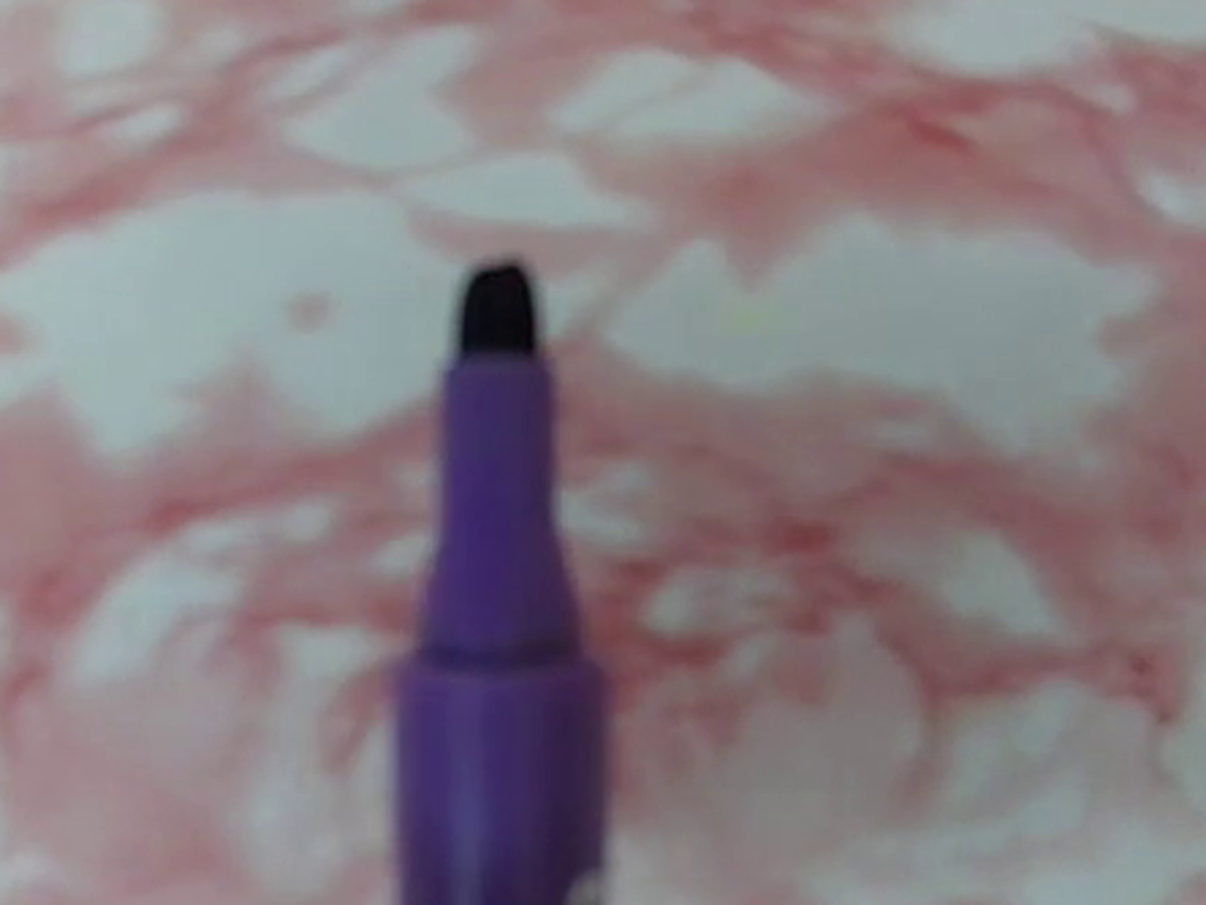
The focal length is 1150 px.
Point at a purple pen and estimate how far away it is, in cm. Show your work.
Position in the image: (498, 691)
Edges: (400, 832), (601, 832)
Apparent size = 601 - 400 = 201 px
Real size ~ 1.3 cm
Depth = focal length * real size / apparent size = 1150 * 1.3 / 201 = 7.4 cm
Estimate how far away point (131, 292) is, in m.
0.22
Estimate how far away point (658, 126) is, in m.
0.22
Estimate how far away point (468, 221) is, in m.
0.22
